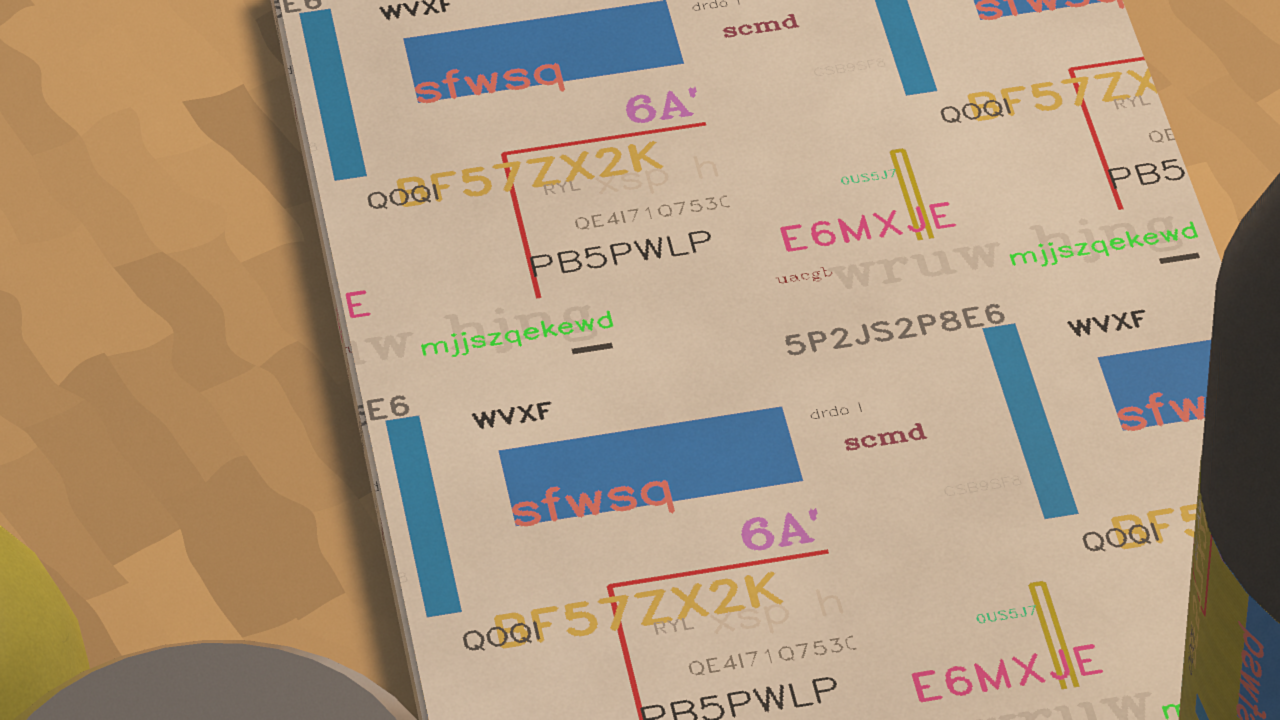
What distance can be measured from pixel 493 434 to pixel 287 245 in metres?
0.072

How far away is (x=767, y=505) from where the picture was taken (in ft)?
3.003

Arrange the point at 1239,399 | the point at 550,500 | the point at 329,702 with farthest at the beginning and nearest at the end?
the point at 550,500 → the point at 329,702 → the point at 1239,399

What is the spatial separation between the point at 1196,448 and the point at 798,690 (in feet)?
0.301

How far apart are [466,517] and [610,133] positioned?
102 millimetres

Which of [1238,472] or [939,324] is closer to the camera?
[1238,472]

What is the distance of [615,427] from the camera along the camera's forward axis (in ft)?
3.048

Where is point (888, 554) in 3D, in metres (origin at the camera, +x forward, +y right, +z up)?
(0.907, 0.044, -0.035)

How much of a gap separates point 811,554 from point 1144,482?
6.2cm

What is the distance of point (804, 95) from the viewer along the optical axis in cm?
98.8

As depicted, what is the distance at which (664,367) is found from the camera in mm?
939

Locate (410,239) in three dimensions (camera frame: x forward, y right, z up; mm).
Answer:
(964, -43, 23)

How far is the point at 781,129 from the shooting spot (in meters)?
0.982

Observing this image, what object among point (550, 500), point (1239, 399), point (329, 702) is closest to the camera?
point (1239, 399)

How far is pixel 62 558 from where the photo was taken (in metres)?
0.923

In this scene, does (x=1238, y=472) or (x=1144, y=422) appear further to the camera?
(x=1144, y=422)

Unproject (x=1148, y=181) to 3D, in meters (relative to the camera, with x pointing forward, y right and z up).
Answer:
(0.970, 0.097, 0.034)

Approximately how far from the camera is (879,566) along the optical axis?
2.968 ft

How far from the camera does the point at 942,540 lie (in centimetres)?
90.9

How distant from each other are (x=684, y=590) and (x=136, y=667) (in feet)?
0.536

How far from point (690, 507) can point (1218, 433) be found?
0.221m

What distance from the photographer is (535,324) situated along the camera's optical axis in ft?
3.109

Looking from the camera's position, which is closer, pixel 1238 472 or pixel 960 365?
pixel 1238 472
